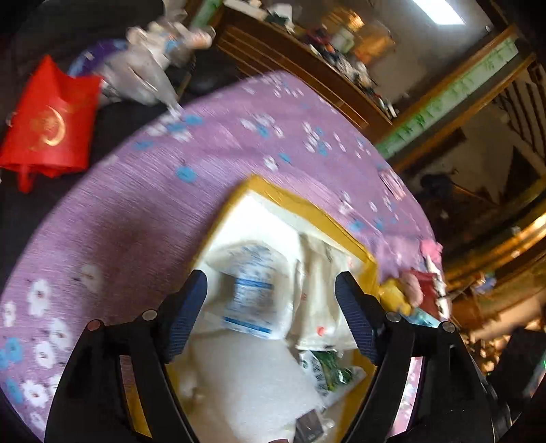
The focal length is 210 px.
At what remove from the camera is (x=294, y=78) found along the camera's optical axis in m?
0.518

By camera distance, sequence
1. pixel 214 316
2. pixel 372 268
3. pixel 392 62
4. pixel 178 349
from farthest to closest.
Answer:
pixel 392 62, pixel 372 268, pixel 214 316, pixel 178 349

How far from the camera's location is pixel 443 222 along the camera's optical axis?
2262mm

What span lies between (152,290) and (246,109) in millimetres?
275

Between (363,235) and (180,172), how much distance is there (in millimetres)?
267

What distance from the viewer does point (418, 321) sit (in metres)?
0.231

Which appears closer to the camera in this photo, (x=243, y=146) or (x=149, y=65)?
(x=243, y=146)

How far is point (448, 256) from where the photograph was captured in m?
1.644

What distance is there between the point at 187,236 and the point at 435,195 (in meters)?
3.256

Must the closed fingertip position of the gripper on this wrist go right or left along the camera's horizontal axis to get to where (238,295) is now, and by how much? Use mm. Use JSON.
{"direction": "left", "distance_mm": 21}

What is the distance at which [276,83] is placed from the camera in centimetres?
41.7

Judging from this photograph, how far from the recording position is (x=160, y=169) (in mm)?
165

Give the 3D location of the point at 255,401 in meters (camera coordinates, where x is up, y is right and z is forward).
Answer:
(-0.110, -0.009, 0.095)

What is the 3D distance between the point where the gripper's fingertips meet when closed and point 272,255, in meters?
0.039

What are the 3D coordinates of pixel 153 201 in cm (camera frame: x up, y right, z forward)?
(1.8, -9.5, 15.2)

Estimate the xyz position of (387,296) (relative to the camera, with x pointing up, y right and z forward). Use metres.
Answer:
(-0.108, 0.175, 0.265)

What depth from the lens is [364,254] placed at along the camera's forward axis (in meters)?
0.230

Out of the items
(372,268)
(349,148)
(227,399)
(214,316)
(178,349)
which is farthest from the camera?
(349,148)

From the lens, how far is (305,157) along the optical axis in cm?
32.9

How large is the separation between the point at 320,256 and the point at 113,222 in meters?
0.186

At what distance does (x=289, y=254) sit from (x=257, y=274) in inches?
2.98

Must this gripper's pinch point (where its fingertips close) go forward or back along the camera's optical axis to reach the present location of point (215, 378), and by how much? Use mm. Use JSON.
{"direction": "back", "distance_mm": 29}

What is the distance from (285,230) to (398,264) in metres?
0.280

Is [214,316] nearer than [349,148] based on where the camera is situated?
Yes

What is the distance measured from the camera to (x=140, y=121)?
0.532 metres

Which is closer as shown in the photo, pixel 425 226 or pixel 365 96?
pixel 425 226

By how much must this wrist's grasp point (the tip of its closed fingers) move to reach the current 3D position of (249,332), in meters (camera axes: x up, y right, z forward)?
(-0.043, -0.015, 0.005)
